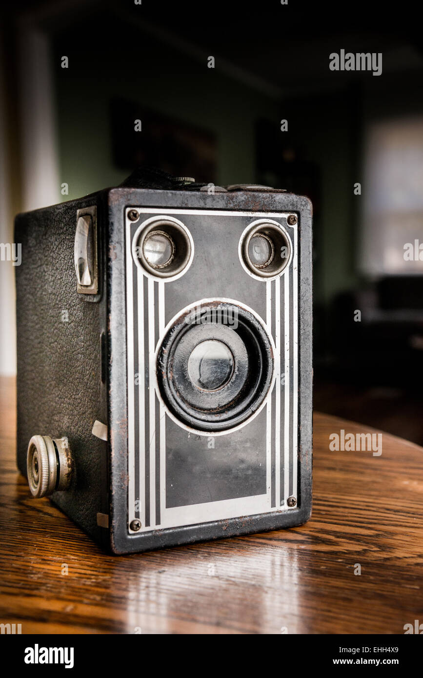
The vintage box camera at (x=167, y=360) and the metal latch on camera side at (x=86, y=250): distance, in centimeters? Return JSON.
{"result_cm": 4.5}
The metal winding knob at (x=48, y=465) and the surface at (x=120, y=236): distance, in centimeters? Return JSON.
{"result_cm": 8.8}
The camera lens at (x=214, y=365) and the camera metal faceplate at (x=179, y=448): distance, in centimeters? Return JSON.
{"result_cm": 3.1}
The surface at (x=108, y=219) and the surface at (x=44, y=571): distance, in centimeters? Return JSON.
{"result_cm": 11.3}
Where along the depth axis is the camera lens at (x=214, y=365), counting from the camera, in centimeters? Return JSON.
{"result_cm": 34.3}
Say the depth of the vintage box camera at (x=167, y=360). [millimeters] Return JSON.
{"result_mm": 330}
